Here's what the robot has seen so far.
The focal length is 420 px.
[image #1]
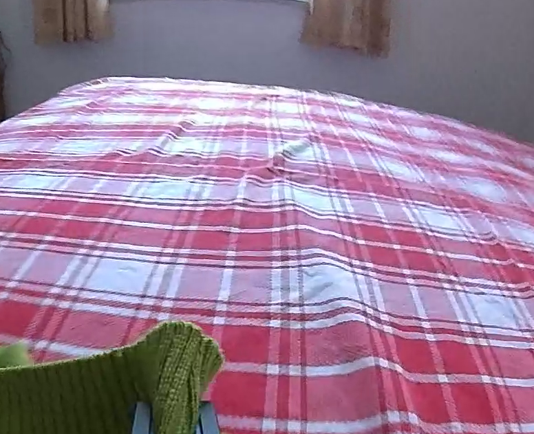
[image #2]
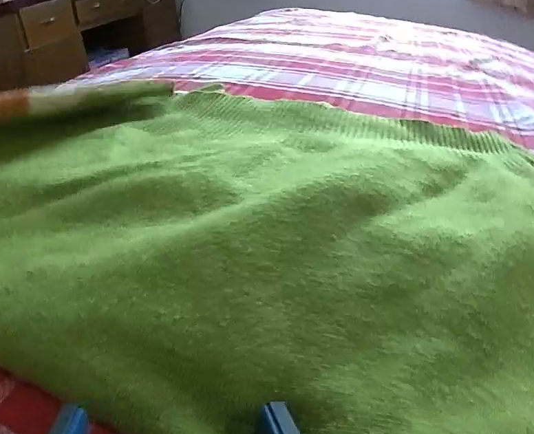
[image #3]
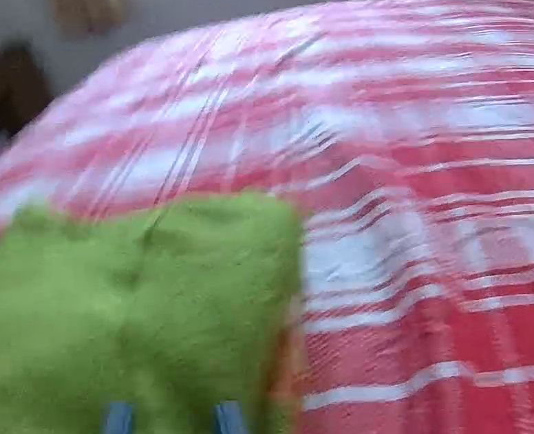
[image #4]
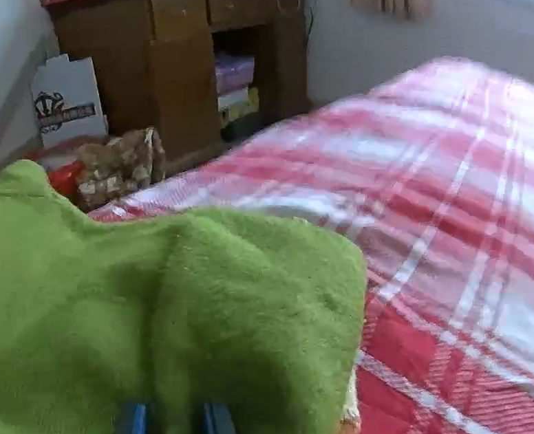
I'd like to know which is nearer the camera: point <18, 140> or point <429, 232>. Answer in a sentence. Of the two, point <18, 140> and point <429, 232>, the one nearest the camera is point <429, 232>.
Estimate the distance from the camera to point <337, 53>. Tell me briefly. Along the camera's viewing axis, point <337, 53> is 205.5 cm out.
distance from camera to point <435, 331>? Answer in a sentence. The estimated depth of point <435, 331> from the camera is 17.8 cm.
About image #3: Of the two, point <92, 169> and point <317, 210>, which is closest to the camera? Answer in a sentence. Point <92, 169> and point <317, 210> differ in depth, and the closer of them is point <317, 210>.
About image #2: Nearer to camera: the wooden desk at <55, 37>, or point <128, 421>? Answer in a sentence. In the comparison between the wooden desk at <55, 37> and point <128, 421>, the closer to the camera is point <128, 421>.
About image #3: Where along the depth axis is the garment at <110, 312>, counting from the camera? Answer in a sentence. The camera is separated from the garment at <110, 312> by 15.5 cm.
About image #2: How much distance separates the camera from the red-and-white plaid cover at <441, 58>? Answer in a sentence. The distance from the camera to the red-and-white plaid cover at <441, 58> comes out to 59.1 cm.
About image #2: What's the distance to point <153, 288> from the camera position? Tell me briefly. Point <153, 288> is at a depth of 13.5 cm.
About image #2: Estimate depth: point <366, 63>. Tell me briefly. The distance between the lens and point <366, 63> is 51.6 cm.
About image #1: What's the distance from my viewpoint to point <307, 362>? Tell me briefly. The depth of point <307, 362> is 25.0 cm.
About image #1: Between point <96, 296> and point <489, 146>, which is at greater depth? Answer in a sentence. In terms of distance to the camera, between point <96, 296> and point <489, 146> the larger belongs to point <489, 146>.
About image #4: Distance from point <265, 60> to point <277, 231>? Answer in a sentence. The actual distance between point <277, 231> and point <265, 60> is close to 190.9 cm.
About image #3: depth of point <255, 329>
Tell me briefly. The z-distance from the camera to point <255, 329> is 14.0 cm.
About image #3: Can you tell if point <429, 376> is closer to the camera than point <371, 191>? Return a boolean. true
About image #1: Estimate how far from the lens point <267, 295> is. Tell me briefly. Looking through the camera, point <267, 295> is about 30.5 cm away.
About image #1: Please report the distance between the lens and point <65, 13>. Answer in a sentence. The estimated depth of point <65, 13> from the camera is 163.5 cm.
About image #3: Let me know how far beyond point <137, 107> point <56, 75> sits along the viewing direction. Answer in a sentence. The depth gap between point <137, 107> and the farther point <56, 75> is 144.7 cm.
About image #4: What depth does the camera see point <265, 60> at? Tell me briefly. The picture puts point <265, 60> at a depth of 191.2 cm.
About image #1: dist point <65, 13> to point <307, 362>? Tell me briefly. The estimated distance from point <307, 362> to point <65, 13> is 195.5 cm.
